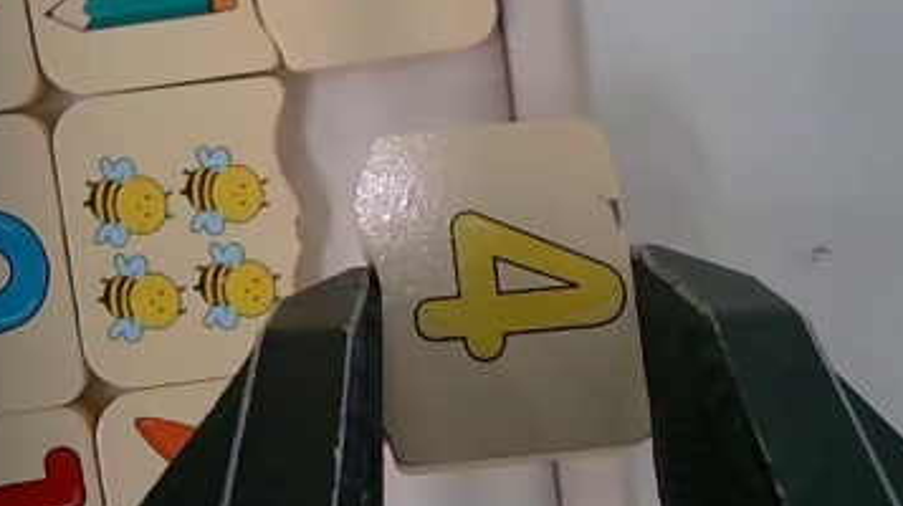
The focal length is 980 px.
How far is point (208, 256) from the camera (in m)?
0.12
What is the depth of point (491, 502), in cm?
13.2
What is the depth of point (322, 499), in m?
0.07
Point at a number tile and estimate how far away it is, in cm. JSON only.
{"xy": [494, 236], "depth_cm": 10.1}
